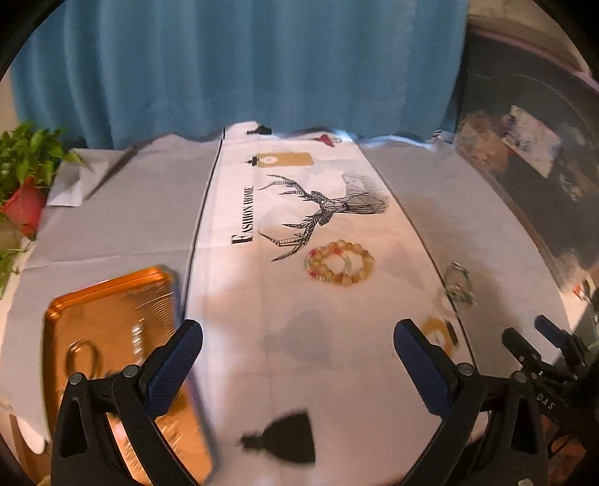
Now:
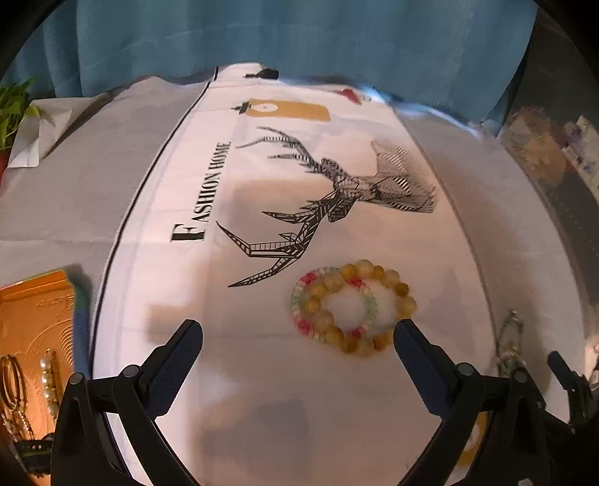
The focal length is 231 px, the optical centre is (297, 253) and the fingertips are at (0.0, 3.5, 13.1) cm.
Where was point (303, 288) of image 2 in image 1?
[310, 256]
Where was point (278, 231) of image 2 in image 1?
[293, 233]
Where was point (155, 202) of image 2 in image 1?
[214, 225]
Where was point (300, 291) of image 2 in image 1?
[309, 258]
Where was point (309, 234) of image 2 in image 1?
[309, 232]
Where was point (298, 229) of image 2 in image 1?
[303, 231]
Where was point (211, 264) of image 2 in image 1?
[259, 253]
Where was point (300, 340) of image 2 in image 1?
[312, 281]
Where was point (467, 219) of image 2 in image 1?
[412, 212]
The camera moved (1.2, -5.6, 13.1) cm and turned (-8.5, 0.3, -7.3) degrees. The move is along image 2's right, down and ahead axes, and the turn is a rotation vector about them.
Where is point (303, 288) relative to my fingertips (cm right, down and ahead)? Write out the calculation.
Match in image 1: (310, 256)
Lens distortion: small
With the camera's turn undone = (310, 256) rotated by (8.5, -0.3, 7.3) degrees = (311, 223)
Parallax in y = 223 - 288 = -65 px
Pixels from centre = 223 - 253 = -30 px
Depth = (focal length · move down - pixels from centre · move ahead) / parallax = (231 · (-5.6) - (-30) · 13.1) / (-65) = (-1293.6 - (-393)) / (-65) = -900.6 / (-65) = 13.9 cm
Right of the camera = (x - centre x) · depth / focal length = (303 - 297) · 13.9 / 231 = 0.4 cm
Down from the camera = (y - centre y) · depth / focal length = (288 - 253) · 13.9 / 231 = 2.1 cm
From the fingertips = (right, down, depth) - fingertips = (0.4, 2.1, 13.9) - (0.0, 3.5, 13.1) = (0.4, -1.4, 0.8) cm
Between the fingers? maybe
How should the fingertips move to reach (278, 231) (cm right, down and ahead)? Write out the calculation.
Match in image 1: (293, 233)
Lens distortion: small
With the camera's turn undone = (293, 233) rotated by (8.5, -0.3, 7.3) degrees = (297, 197)
Parallax in y = 197 - 231 = -34 px
Pixels from centre = 197 - 253 = -56 px
Depth = (focal length · move down - pixels from centre · move ahead) / parallax = (231 · (-5.6) - (-56) · 13.1) / (-34) = (-1293.6 - (-733.6)) / (-34) = -560 / (-34) = 16.5 cm
Right of the camera = (x - centre x) · depth / focal length = (278 - 297) · 16.5 / 231 = -1.4 cm
Down from the camera = (y - centre y) · depth / focal length = (231 - 253) · 16.5 / 231 = -1.6 cm
From the fingertips = (right, down, depth) - fingertips = (-1.4, -1.6, 16.5) - (0.0, 3.5, 13.1) = (-1.4, -5.1, 3.4) cm
Between the fingers? no
